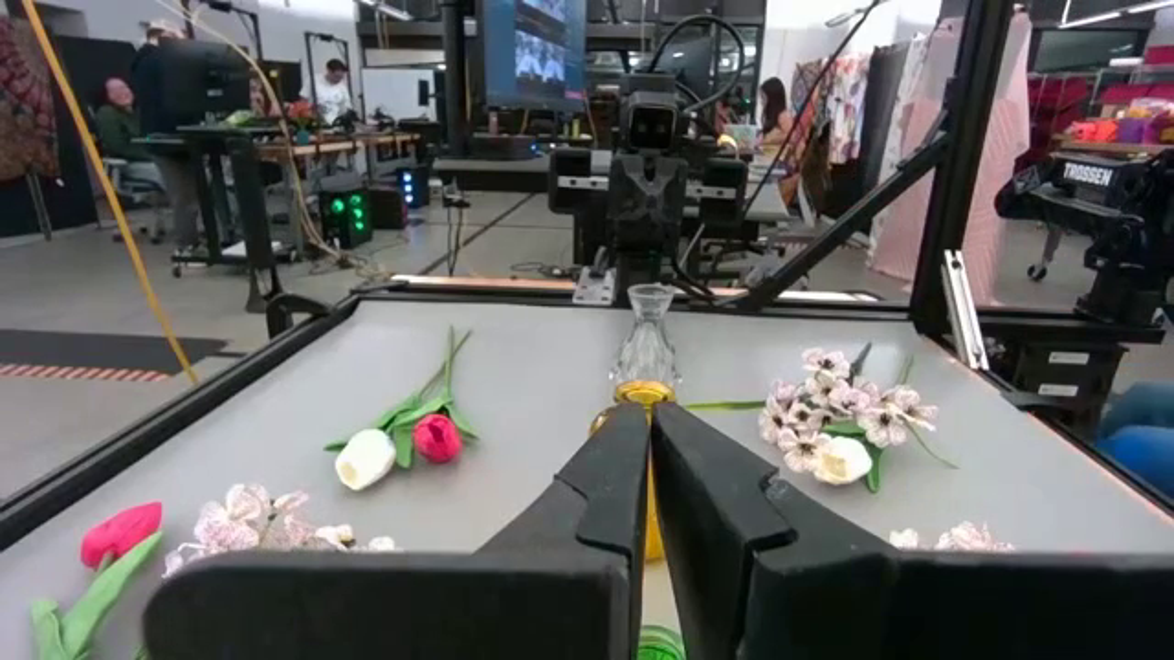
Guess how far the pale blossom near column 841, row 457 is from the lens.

40.2 cm.

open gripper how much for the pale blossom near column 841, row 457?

4.1 cm.

